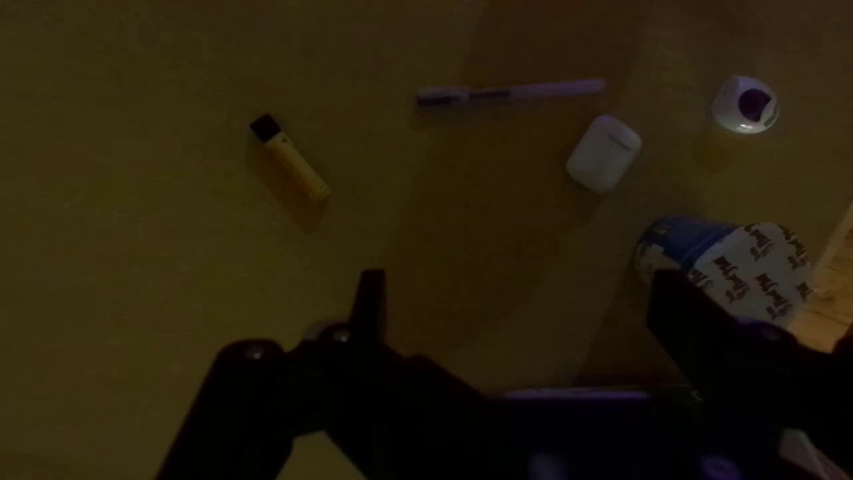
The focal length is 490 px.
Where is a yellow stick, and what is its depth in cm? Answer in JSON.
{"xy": [290, 157], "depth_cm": 33.1}
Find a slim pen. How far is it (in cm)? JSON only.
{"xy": [511, 91], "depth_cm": 35.4}
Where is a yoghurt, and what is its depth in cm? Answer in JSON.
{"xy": [756, 270], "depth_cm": 33.9}
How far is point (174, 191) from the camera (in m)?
0.34
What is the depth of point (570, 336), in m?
0.43
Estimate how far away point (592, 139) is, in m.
0.36
